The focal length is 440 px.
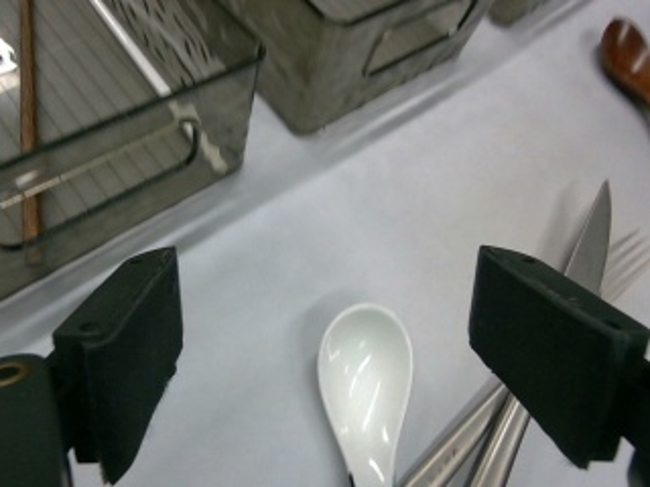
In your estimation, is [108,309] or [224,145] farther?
[224,145]

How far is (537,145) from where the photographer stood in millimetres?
295

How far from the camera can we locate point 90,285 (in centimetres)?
18.9

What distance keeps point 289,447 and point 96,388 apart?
0.136 m

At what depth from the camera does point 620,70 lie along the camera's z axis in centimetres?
33.1

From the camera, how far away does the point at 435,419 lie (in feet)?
0.667

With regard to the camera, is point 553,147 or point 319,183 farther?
point 553,147

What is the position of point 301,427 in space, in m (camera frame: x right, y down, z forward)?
(-0.010, 0.078, 0.187)

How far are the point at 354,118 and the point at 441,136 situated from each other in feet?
0.184

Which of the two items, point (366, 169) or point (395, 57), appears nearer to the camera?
point (366, 169)

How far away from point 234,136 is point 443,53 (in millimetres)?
165

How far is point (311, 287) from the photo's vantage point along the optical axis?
0.707 feet

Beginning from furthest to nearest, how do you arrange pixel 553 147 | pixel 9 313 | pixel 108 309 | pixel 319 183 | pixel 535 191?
pixel 553 147 → pixel 535 191 → pixel 319 183 → pixel 9 313 → pixel 108 309

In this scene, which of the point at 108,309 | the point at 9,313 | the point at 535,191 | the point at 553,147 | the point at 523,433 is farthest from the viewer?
the point at 553,147

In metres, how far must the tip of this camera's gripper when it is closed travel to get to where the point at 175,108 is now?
0.088

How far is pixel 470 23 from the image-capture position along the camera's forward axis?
27.5cm

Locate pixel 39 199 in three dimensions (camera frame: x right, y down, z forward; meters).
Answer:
(-0.133, -0.020, 0.196)

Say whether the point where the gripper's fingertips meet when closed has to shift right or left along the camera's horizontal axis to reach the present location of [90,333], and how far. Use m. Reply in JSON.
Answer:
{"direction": "left", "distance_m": 0.037}

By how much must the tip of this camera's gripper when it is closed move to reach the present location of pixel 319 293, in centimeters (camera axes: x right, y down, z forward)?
(-0.4, 1.7, 10.1)

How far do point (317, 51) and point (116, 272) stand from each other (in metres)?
0.150

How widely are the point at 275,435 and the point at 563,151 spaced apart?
25.3 cm

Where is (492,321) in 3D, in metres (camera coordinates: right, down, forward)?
(0.035, 0.016, 0.095)

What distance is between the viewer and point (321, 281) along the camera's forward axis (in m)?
0.218

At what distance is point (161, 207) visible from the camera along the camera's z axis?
204 millimetres

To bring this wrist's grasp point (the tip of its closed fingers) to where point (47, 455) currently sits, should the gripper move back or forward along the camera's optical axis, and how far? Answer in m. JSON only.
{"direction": "back", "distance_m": 0.067}

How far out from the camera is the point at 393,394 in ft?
0.662

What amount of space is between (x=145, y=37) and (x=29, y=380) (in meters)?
0.240
